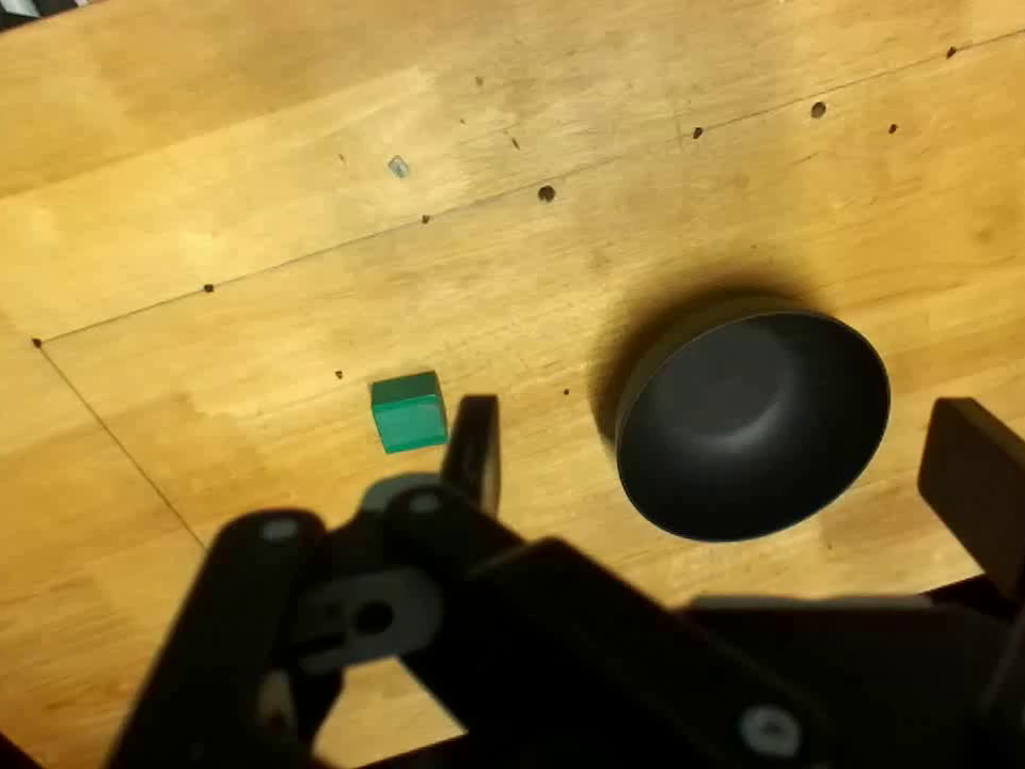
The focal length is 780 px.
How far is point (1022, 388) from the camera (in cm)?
57.7
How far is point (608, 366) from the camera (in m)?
0.515
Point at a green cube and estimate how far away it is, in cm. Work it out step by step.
Pixel: (407, 398)
Edge pixels: (401, 377), (415, 448)
Size in pixels = √((415 - 401)² + (448 - 377)²) = 72 px
Actual size ≈ 4.6 cm
Distance from the camera = focal length · actual size / size in pixels = 780 · 4.6 / 72 = 49.8 cm
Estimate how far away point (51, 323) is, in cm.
44.8
